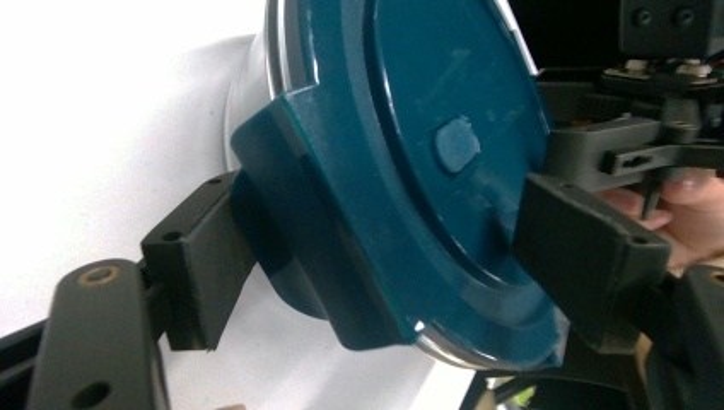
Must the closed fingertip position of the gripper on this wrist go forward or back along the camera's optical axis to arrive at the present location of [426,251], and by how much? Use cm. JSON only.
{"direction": "back", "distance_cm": 3.1}

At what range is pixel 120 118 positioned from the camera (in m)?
0.107

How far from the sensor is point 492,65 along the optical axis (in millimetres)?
120

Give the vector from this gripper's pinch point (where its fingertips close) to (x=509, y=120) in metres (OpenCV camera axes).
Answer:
(0.043, -0.023, 0.012)

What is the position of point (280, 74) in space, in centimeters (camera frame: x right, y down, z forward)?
(-1.4, -2.3, 6.5)

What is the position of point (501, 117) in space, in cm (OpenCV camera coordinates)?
(4.4, -2.8, 11.7)

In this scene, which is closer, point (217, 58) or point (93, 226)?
point (93, 226)

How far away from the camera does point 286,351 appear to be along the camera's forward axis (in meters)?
0.126

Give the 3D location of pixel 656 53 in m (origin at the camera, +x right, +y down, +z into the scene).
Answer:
(0.147, -0.076, 0.184)

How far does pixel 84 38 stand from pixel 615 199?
0.648ft

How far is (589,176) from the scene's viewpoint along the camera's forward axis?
122 millimetres

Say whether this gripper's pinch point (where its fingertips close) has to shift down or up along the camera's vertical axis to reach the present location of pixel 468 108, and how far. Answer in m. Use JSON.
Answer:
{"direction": "up", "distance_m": 0.023}

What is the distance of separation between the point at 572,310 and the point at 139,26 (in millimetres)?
145

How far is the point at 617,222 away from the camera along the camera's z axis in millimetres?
67

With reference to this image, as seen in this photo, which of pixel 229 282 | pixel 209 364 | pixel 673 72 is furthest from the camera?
pixel 673 72

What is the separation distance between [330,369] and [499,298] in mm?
77

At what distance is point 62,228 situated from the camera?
91 millimetres

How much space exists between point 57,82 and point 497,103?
0.125m

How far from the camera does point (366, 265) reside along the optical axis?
6.5 cm

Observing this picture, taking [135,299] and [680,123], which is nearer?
[135,299]

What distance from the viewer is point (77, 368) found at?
0.044 metres

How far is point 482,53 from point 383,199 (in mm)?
76

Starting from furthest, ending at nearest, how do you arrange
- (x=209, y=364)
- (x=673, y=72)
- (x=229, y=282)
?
(x=673, y=72) > (x=209, y=364) > (x=229, y=282)

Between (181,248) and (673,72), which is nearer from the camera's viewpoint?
(181,248)

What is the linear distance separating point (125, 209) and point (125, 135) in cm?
2.2

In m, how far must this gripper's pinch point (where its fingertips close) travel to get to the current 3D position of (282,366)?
0.068

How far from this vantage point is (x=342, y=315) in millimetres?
73
